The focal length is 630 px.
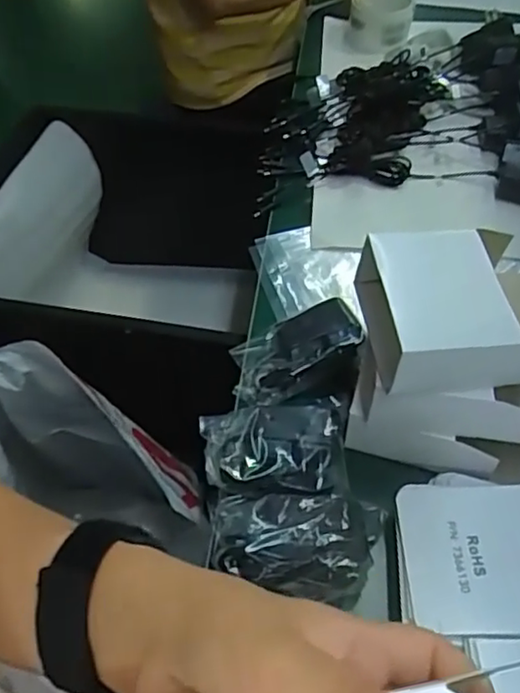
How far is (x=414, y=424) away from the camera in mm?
477

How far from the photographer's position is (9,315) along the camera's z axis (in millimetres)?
760

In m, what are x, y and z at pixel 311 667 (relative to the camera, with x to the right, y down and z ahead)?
(0.016, 0.100, 0.205)

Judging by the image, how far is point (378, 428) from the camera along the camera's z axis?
49.3 centimetres

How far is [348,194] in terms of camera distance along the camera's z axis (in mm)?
714

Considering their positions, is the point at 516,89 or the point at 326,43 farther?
the point at 326,43

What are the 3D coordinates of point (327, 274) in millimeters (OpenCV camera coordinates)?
(70, -75, 654)

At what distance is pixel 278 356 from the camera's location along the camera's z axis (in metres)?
0.563

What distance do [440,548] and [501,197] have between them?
43.9 cm

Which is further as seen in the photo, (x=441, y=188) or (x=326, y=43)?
(x=326, y=43)

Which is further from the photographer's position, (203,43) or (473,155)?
(203,43)

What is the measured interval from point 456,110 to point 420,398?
0.498 metres

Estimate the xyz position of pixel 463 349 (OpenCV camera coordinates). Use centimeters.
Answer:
(12.7, 0.2, 39.7)

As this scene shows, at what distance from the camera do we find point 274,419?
0.522 metres

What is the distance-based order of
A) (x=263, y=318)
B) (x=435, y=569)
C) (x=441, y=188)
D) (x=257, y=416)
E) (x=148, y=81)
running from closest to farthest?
(x=435, y=569) → (x=257, y=416) → (x=263, y=318) → (x=441, y=188) → (x=148, y=81)

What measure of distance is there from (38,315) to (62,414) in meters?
0.142

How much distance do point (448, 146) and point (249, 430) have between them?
0.456 metres

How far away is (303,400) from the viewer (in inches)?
21.30

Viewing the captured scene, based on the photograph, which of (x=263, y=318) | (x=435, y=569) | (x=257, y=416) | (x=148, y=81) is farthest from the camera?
(x=148, y=81)

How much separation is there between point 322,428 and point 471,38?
0.604 m

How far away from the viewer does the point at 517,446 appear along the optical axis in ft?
1.603

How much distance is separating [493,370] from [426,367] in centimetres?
5.0

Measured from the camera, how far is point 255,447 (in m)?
0.506
